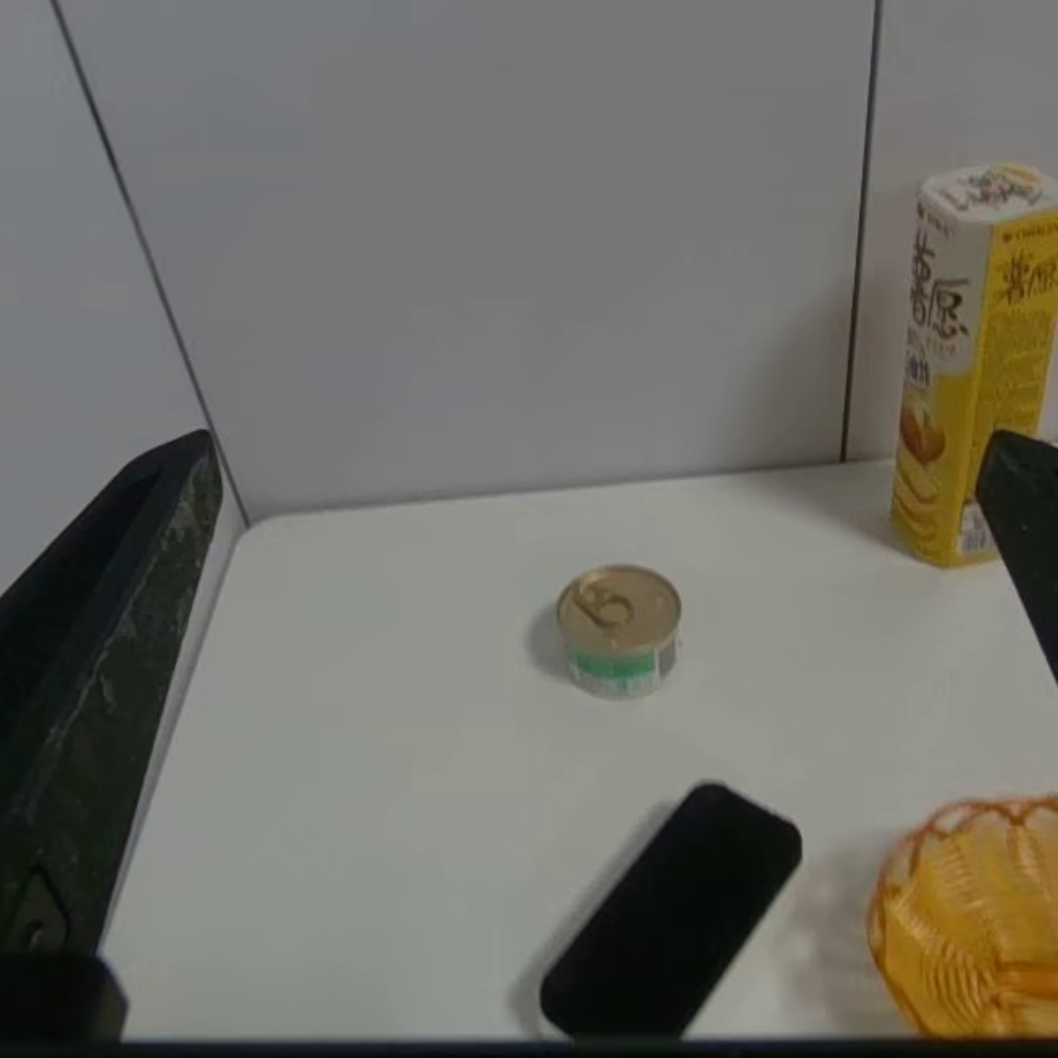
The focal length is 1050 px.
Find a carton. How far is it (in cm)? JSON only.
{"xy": [992, 207], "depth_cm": 46.7}
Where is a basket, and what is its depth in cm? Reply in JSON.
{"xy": [1013, 926], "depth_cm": 39.5}
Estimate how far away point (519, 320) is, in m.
0.62
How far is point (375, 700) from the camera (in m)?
0.57
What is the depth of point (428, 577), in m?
0.64
